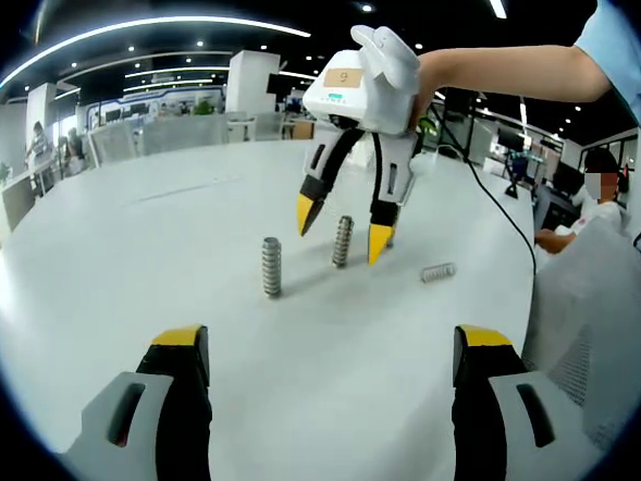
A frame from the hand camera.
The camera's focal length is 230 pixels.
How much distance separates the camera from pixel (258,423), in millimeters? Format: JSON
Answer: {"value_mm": 104}
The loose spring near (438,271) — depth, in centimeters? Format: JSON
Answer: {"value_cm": 24.1}
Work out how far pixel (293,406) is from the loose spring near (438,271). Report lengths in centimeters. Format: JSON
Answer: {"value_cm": 20.8}
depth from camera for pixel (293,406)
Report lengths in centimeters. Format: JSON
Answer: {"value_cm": 11.9}
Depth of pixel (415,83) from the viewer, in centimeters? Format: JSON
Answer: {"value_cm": 10.9}
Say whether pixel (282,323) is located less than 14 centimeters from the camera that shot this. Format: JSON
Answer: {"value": false}
